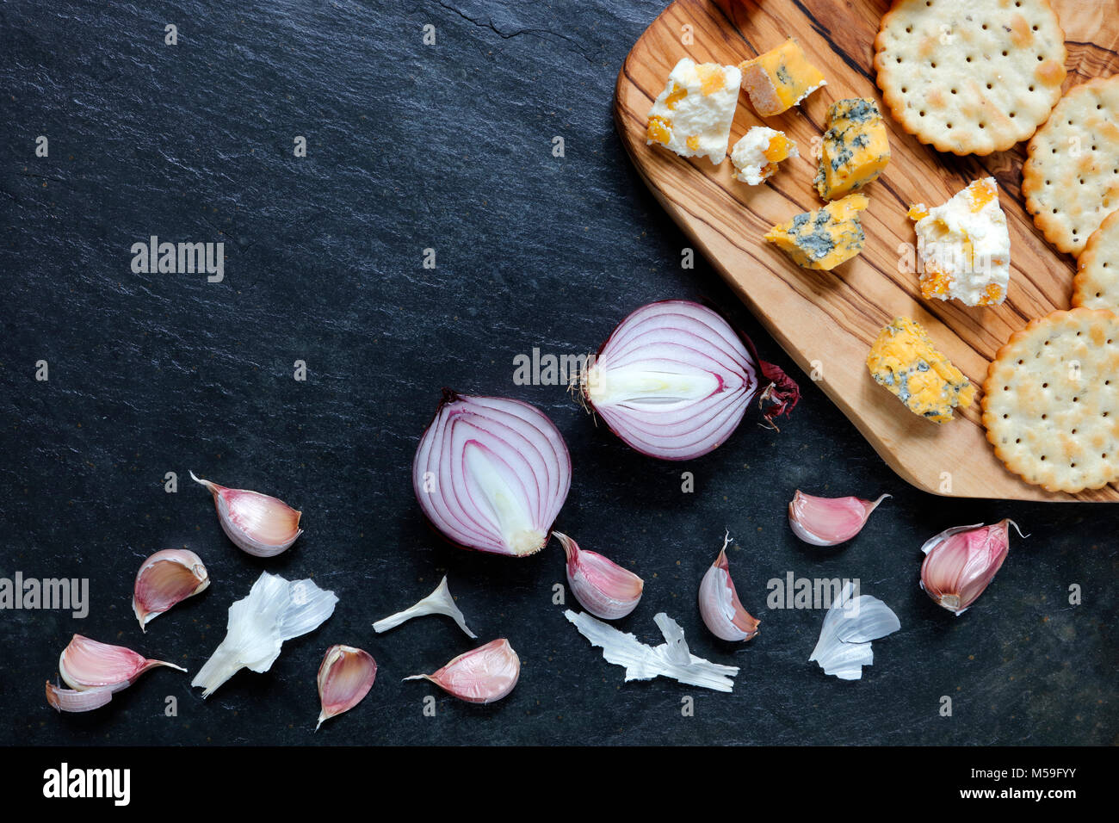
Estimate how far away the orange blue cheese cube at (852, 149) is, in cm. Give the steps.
Edge pixels: (855, 97), (837, 199)
True size ≈ 3.5 cm
Size in pixels = √((855 - 837)² + (199 - 97)²) = 104 px
Focal length ≈ 1570 px
Depth = focal length × true size / size in pixels = 1570 × 3.5 / 104 = 52.8 cm
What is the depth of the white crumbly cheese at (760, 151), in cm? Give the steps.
Edge pixels: (737, 178), (791, 139)
True size ≈ 2.3 cm
Size in pixels = √((791 - 737)² + (178 - 139)²) = 67 px
Depth = focal length × true size / size in pixels = 1570 × 2.3 / 67 = 53.9 cm
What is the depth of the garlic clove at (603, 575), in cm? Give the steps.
Edge pixels: (552, 534), (643, 586)
True size ≈ 3.7 cm
Size in pixels = √((643 - 552)² + (586 - 534)²) = 105 px
Depth = focal length × true size / size in pixels = 1570 × 3.7 / 105 = 55.3 cm
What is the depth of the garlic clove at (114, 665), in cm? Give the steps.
Edge pixels: (71, 640), (186, 671)
True size ≈ 4.2 cm
Size in pixels = √((186 - 71)² + (671 - 640)²) = 119 px
Depth = focal length × true size / size in pixels = 1570 × 4.2 / 119 = 55.4 cm
